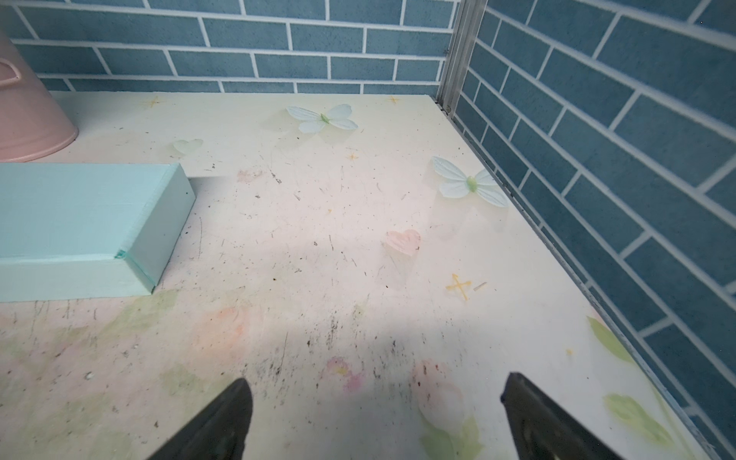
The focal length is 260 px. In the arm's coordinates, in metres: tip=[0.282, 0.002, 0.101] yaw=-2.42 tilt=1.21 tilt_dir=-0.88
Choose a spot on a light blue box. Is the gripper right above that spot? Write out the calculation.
Light blue box: at (93, 221)
Spot straight below the gripper: (361, 433)
Error right in the image ≈ -0.202 m
Error up in the image ≈ 0.115 m
Image right, in the arm's axes = (cos(yaw), sin(yaw)) = (cos(-2.42), sin(-2.42)) = (-0.751, -0.661)
Image up, in the arm's axes = (-sin(yaw), cos(yaw)) = (0.661, -0.751)
Move = error right × image right + error up × image up = -0.202 × (-0.751, -0.661) + 0.115 × (0.661, -0.751) = (0.228, 0.047) m
New position = tip + move = (0.282, 0.002) + (0.228, 0.047) = (0.510, 0.049) m
Length of the move = √(0.228² + 0.047²) = 0.233 m
Lined up (within 0.02 m)? 0.233 ≥ 0.02, so no
